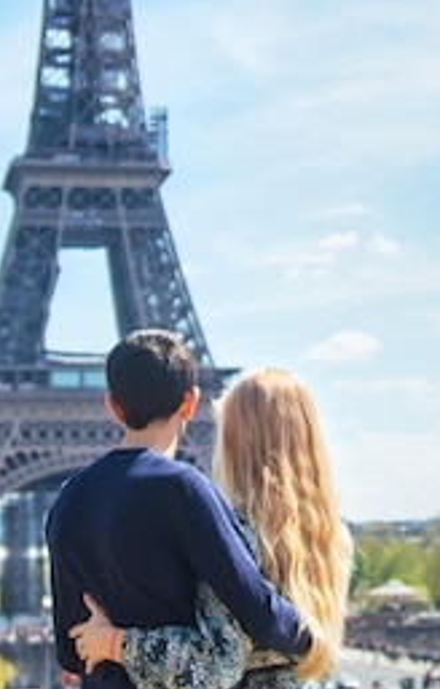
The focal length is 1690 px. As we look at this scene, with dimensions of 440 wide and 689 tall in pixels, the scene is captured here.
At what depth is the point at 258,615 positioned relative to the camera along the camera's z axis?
4.82 meters

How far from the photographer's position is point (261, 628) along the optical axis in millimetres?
4829

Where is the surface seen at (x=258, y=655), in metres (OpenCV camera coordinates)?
(0.12, 0.91, 5.03)

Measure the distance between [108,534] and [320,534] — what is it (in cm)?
72

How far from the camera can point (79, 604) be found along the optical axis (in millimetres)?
5223

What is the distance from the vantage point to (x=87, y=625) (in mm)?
4968

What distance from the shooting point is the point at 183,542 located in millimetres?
4871

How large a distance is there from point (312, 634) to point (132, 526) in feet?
2.06

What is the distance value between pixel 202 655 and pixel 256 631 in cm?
17

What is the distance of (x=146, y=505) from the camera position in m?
4.90

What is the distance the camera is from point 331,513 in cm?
537

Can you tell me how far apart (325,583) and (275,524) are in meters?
0.24

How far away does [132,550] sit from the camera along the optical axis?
16.1 feet

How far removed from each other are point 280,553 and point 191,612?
0.43m

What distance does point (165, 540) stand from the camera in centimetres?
490

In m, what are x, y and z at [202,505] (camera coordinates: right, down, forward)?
(-0.05, 0.46, 4.84)

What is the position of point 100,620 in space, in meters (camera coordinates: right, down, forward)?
(-0.34, 0.80, 4.98)

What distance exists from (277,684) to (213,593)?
394mm
